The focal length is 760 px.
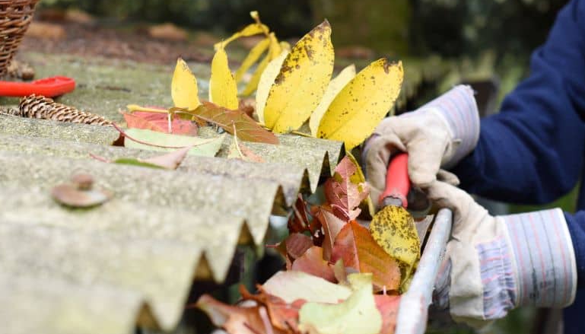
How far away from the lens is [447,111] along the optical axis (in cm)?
160

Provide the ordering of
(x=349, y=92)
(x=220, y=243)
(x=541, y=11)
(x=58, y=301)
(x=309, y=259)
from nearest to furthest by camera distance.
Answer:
1. (x=58, y=301)
2. (x=220, y=243)
3. (x=309, y=259)
4. (x=349, y=92)
5. (x=541, y=11)

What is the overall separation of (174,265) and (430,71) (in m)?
2.81

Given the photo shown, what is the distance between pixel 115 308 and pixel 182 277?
9 centimetres

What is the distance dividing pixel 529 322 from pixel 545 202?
3556mm

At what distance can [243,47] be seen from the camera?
296 centimetres

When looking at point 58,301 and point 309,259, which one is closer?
point 58,301

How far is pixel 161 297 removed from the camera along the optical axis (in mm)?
622

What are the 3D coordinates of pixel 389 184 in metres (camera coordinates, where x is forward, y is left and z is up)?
(1.39, -0.18, -0.03)

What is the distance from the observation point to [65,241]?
2.28ft

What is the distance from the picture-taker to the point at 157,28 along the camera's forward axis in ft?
10.6

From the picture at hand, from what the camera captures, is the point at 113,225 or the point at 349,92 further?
the point at 349,92

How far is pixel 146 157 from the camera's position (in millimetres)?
986

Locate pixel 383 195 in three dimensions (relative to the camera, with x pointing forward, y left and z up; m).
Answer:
(1.32, -0.16, -0.05)

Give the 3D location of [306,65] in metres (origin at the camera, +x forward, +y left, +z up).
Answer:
(1.19, -0.02, 0.16)

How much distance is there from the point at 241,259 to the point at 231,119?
22 cm

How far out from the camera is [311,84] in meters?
1.20

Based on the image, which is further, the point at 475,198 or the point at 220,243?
the point at 475,198

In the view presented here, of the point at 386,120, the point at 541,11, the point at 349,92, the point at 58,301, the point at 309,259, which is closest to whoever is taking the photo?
the point at 58,301

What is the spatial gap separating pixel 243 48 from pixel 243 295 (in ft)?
7.01

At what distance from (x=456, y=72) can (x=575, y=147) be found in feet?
11.7

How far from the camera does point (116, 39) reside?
9.41 ft

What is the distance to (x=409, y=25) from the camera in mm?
5058
